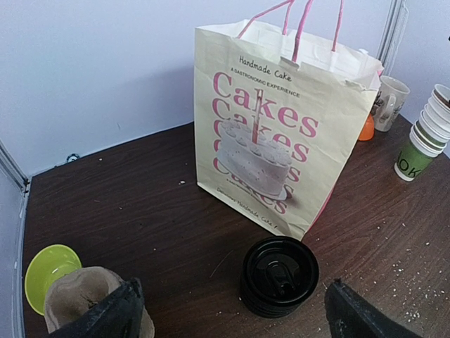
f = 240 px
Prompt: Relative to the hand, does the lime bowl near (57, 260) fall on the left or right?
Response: Pretty sure it's left.

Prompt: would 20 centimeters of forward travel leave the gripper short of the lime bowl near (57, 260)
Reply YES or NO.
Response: NO

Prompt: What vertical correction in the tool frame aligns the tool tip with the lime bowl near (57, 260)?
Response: Move the gripper 15.3 centimeters down.

